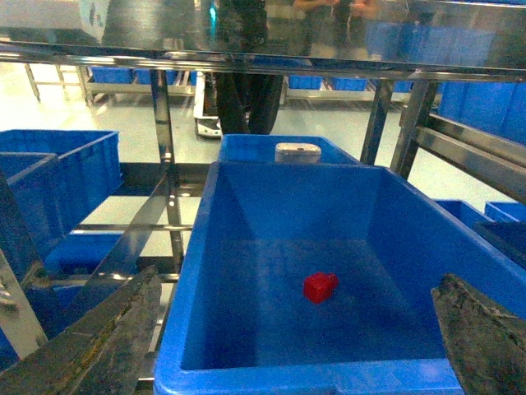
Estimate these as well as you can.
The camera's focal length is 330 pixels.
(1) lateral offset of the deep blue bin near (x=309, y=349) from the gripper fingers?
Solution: My estimate is 47 millimetres to the right.
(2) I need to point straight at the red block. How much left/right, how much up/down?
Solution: Shift it 73 millimetres to the right and 303 millimetres down.
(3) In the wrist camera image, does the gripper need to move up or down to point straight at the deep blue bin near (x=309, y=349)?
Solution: Down from the camera's view.
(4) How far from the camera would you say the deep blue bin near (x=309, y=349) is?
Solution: The deep blue bin near (x=309, y=349) sits about 459 millimetres away.
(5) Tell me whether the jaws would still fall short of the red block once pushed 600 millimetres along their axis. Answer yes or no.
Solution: No.
